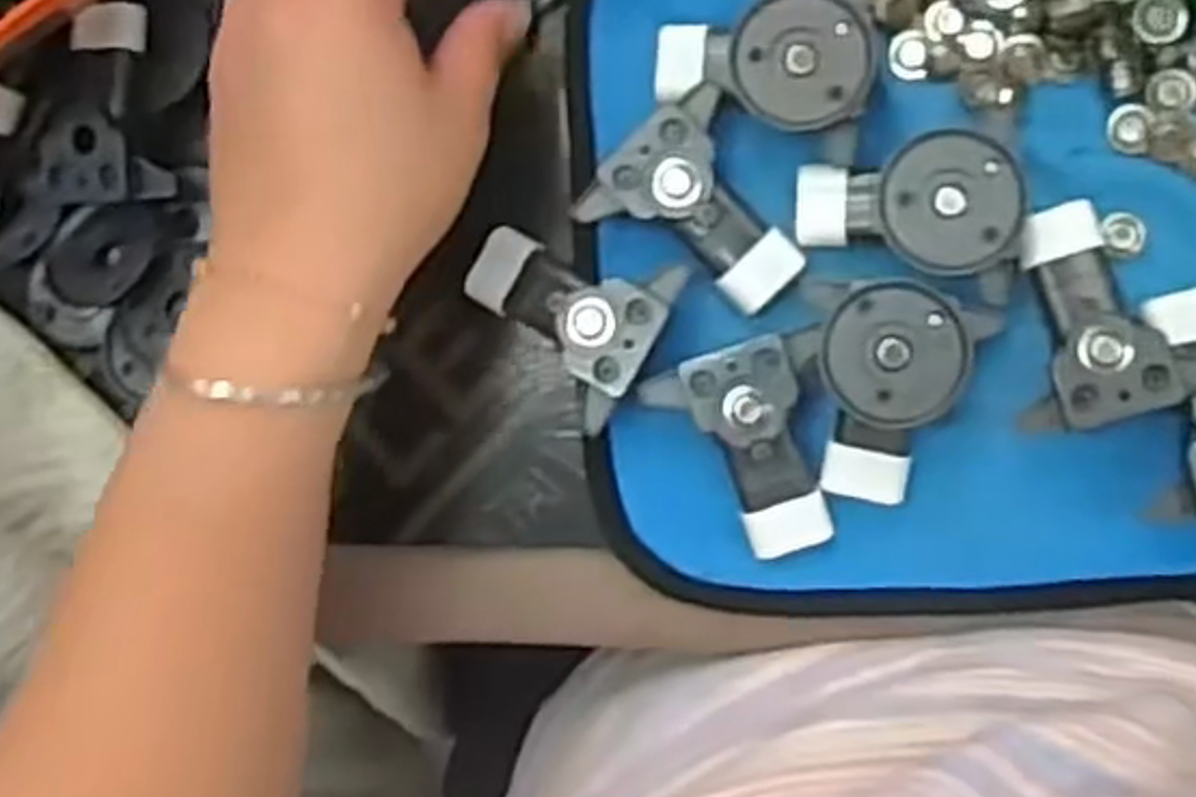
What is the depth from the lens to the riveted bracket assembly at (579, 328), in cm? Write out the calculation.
Opposite edges: (471, 264), (650, 357)
Actual span across the line of sight ≈ 6.3 cm
Span in pixels = √((650 - 471)² + (357 - 264)²) = 202 px
Focal length ≈ 1320 px
Depth = focal length × actual span / span in pixels = 1320 × 6.3 / 202 = 41.2 cm
